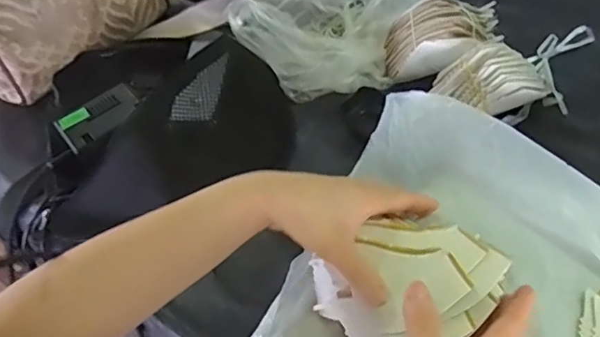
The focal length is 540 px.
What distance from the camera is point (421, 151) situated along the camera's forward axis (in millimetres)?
494

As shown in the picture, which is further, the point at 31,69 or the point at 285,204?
the point at 31,69

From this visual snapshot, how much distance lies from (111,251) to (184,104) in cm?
20.8

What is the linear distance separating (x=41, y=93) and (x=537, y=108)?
0.552 m

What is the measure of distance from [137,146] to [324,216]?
0.219 m

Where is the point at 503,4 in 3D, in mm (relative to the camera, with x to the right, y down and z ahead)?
(264, -209, 692)

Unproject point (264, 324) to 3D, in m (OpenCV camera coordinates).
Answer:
(-0.027, 0.123, 0.425)

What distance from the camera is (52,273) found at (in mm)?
370

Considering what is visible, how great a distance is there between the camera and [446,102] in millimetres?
490

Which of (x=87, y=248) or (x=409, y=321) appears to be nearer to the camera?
(x=409, y=321)

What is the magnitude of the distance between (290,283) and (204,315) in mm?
90

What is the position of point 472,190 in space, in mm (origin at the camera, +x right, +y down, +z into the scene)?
(154, 20, 467)

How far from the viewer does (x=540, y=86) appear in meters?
0.534

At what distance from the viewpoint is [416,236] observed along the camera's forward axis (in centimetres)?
39.8

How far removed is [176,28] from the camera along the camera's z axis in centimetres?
73.8

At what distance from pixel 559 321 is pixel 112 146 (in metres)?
0.411

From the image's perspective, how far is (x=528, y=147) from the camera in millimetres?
453

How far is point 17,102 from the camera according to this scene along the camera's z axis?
67.3cm

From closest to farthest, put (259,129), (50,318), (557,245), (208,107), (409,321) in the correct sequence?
(409,321), (50,318), (557,245), (208,107), (259,129)

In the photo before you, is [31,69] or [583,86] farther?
[31,69]

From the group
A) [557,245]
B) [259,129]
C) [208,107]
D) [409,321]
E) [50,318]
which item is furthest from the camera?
[259,129]

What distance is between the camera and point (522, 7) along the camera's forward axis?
68.5 cm

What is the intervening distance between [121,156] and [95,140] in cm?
2.7
